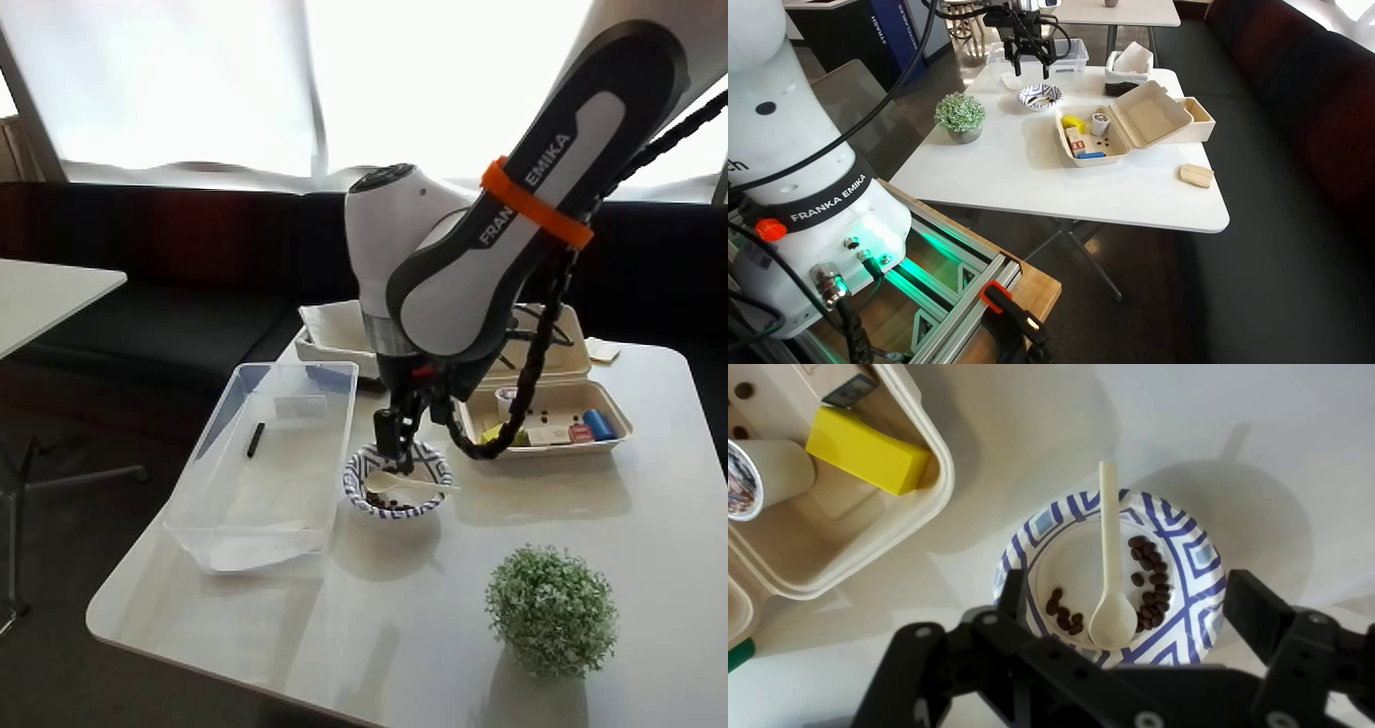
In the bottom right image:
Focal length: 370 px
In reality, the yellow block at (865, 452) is 3.1 cm wide.
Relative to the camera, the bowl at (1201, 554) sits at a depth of 23.0 cm.
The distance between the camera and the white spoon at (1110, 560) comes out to 24.1 cm.
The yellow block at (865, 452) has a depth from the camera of 22.4 cm.
